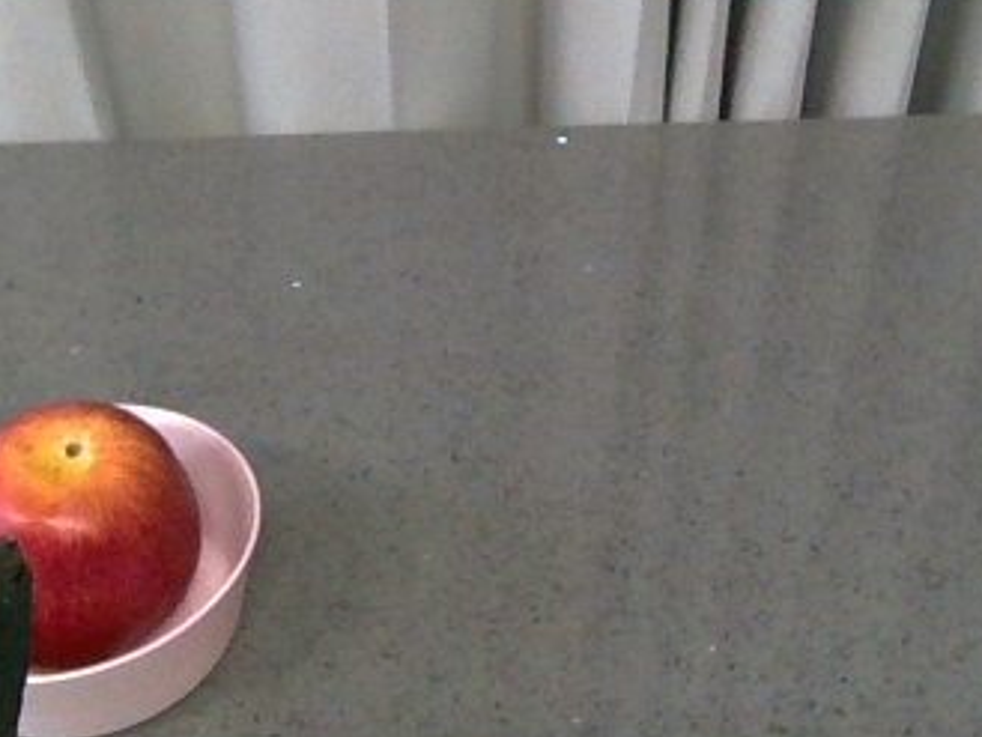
The separation between the fingertips and the bowl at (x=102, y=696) measures 289 millimetres.
To line the gripper up with the apple, it needs to move 113 millimetres left.
The along-axis distance from the fingertips to the apple works out to 207 millimetres.
